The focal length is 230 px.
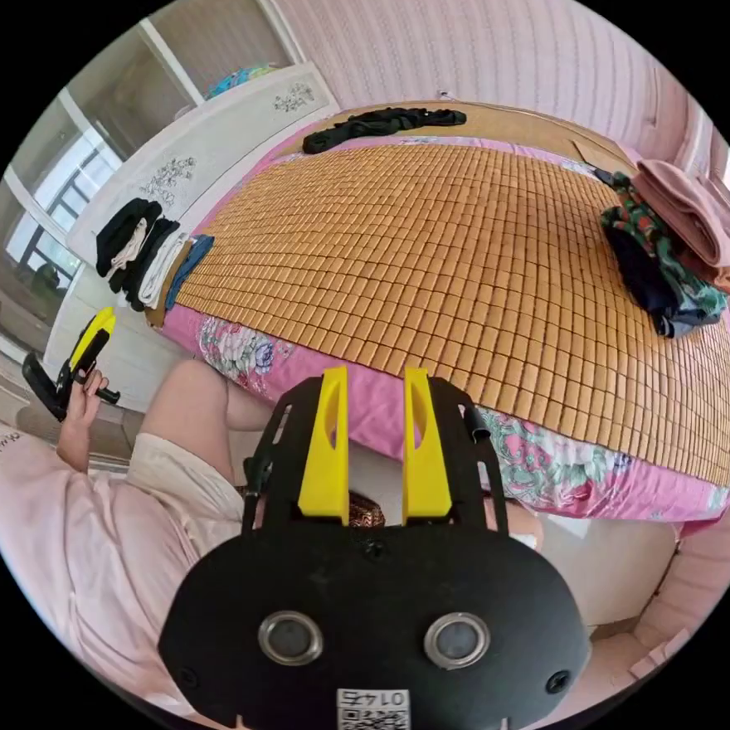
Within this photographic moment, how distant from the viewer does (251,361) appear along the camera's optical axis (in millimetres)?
399

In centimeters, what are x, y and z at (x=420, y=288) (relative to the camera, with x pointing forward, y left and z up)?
(34.3, -8.6, 12.0)

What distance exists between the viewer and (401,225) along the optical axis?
408 millimetres

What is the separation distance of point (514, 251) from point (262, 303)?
48.1cm

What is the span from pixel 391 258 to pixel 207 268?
22.83 inches

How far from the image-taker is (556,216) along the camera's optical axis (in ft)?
1.04

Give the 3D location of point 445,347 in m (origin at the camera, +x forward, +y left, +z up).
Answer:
(0.302, -0.108, 0.025)

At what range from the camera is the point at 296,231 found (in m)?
0.50

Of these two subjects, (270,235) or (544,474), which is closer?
(544,474)

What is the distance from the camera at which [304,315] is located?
0.39 meters

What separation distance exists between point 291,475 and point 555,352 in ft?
1.12

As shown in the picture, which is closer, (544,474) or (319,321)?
(544,474)

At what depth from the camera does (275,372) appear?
14.71 inches

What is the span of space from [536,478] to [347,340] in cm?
32.3

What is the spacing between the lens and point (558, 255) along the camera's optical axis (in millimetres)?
294

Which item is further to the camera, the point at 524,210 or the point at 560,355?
the point at 524,210

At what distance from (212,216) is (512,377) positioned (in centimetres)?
122.1

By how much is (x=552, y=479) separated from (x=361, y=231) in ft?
1.75

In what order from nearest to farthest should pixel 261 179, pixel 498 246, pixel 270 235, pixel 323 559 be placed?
1. pixel 323 559
2. pixel 498 246
3. pixel 270 235
4. pixel 261 179

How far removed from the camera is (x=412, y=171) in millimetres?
479

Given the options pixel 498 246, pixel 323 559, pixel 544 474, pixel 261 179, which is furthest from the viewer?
pixel 261 179

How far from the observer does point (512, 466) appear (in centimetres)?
23.1

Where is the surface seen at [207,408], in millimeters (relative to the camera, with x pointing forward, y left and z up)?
(391, 309, -84)
